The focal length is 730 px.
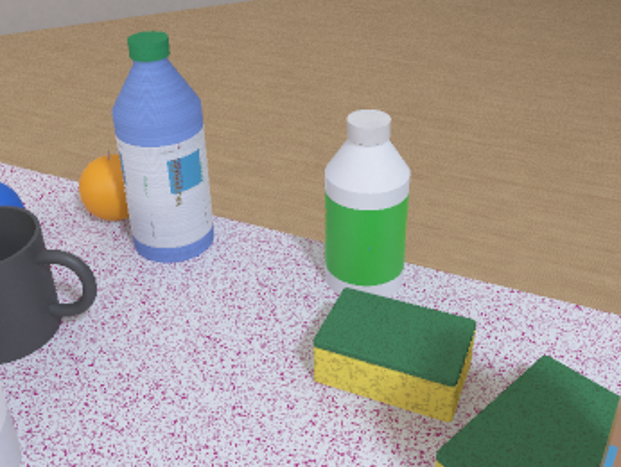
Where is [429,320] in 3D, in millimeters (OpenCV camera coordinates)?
(77, 56, 484)

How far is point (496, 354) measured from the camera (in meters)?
0.511

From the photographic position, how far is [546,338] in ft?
1.720

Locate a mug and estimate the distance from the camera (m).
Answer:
(17, 281), 0.481 m

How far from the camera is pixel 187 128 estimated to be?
543mm

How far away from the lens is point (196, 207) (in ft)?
1.914

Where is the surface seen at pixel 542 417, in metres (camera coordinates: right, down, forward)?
(0.133, 0.105, 0.434)

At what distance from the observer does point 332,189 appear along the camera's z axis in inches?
20.36

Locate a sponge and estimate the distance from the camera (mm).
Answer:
(532,458), 411 mm

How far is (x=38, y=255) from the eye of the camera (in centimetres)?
49.2

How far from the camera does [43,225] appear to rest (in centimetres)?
64.7

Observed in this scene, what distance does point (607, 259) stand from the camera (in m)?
1.829

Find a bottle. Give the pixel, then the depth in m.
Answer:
(367, 209), 0.511 m
